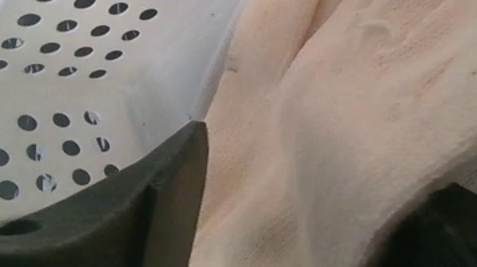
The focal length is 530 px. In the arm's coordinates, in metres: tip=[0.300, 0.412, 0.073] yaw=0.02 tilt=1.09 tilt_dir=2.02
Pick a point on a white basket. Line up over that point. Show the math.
White basket: pixel (76, 102)
Where the gripper would land: (368, 130)
Gap right in the image ≈ -0.140 m
Gap up in the image ≈ 0.010 m
Image right, in the arm's axes = (cos(yaw), sin(yaw)) = (cos(0.02), sin(0.02)) = (1.000, 0.020)
Image up, in the arm's axes = (-sin(yaw), cos(yaw)) = (-0.020, 1.000)
Move = gap right * image right + gap up * image up = -0.140 * (1.000, 0.020) + 0.010 * (-0.020, 1.000) = (-0.140, 0.007) m
New position = tip + move = (0.300, 0.412) + (-0.140, 0.007) = (0.160, 0.419) m
Distance to move = sqrt((-0.140)^2 + 0.007^2) = 0.140 m
Lined up to begin with (within 0.02 m)? 0.140 >= 0.02, so no
